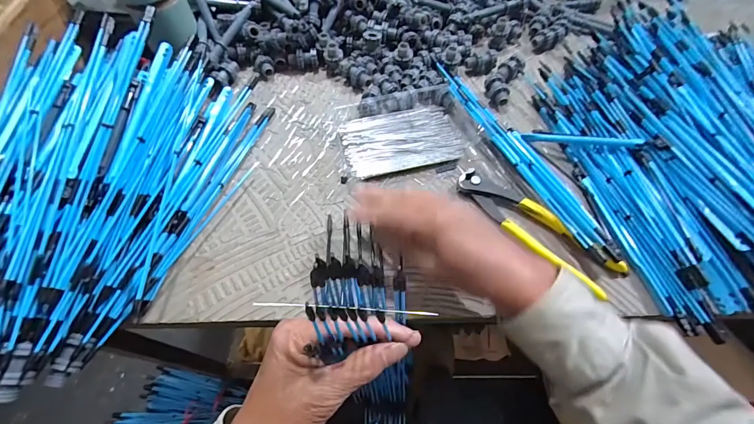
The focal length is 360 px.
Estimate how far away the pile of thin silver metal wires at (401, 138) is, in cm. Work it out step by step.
Edges: (343, 155), (458, 130)
True span parallel to the image plane ≈ 13.4 cm
Span in the image = √((458 − 343)² + (155 − 130)²) = 118 px
Distance from the camera = focal length × true span / span in the image = 360 × 13.4 / 118 = 40.9 cm
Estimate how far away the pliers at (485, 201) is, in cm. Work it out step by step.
Edges: (470, 168), (623, 271)
True span parallel to the image plane ≈ 17.8 cm
Span in the image = √((623 − 470)² + (271 − 168)²) = 184 px
Distance from the camera = focal length × true span / span in the image = 360 × 17.8 / 184 = 34.8 cm
